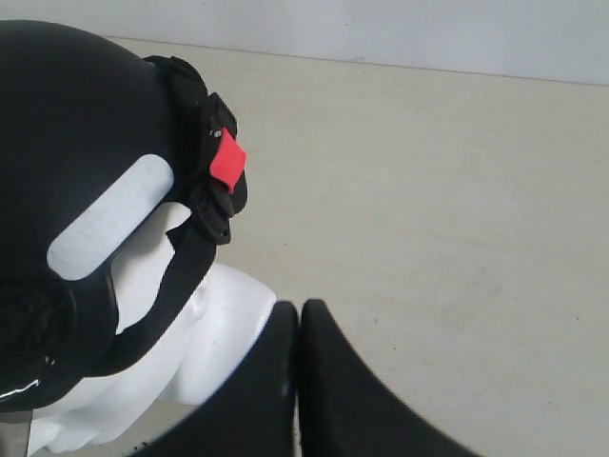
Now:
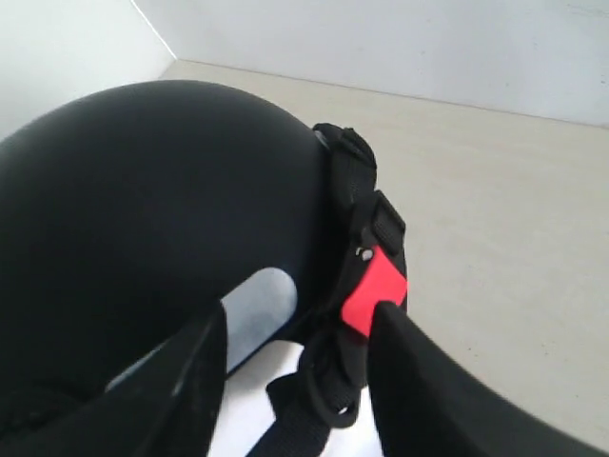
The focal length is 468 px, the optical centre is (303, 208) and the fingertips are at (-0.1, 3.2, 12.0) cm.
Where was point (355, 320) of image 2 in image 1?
[220, 175]
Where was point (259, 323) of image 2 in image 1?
[151, 190]
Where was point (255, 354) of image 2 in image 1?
[153, 213]
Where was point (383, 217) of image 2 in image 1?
[221, 111]
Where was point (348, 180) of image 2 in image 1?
[189, 90]
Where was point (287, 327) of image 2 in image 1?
[171, 193]
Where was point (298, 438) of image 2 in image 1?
[198, 253]
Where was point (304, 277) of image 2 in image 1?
[174, 160]
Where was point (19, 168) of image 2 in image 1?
out of view
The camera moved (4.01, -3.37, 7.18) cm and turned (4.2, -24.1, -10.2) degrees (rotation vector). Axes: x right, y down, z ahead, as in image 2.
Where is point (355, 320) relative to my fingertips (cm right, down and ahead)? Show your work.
Match in image 1: (220, 175)
Lens distortion: small
Without the rotation = (220, 175) rotated by (-4.2, 24.1, 10.2) degrees = (423, 213)
Shift in y = 213 - 320 = -107 px
Pixels from centre = 213 - 208 = 5 px
Depth = (focal length · move down - pixels from centre · move ahead) / shift = (468 · (-3.37) - 5 · 7.18) / (-107) = (-1577.16 - 35.9) / (-107) = -1613.06 / (-107) = 15.1 cm
Right of the camera = (x - centre x) · depth / focal length = (355 - 303) · 15.1 / 468 = 1.7 cm
Down from the camera = (y - centre y) · depth / focal length = (320 - 208) · 15.1 / 468 = 3.6 cm
Offset = (right, down, depth) - fingertips = (1.7, 3.6, 15.1) - (-0.1, 3.2, 12.0) = (1.8, 0.4, 3.1) cm
Between the fingers? no
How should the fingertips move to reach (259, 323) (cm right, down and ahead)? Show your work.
Match in image 1: (151, 190)
Lens distortion: small
Without the rotation = (151, 190) rotated by (-4.2, 24.1, 10.2) degrees = (354, 216)
Shift in y = 216 - 323 = -107 px
Pixels from centre = 216 - 208 = 8 px
Depth = (focal length · move down - pixels from centre · move ahead) / shift = (468 · (-3.37) - 8 · 7.18) / (-107) = (-1577.16 - 57.44) / (-107) = -1634.6 / (-107) = 15.3 cm
Right of the camera = (x - centre x) · depth / focal length = (259 - 303) · 15.3 / 468 = -1.4 cm
Down from the camera = (y - centre y) · depth / focal length = (323 - 208) · 15.3 / 468 = 3.8 cm
Offset = (right, down, depth) - fingertips = (-1.4, 3.8, 15.3) - (-0.1, 3.2, 12.0) = (-1.3, 0.6, 3.3) cm
Between the fingers? no
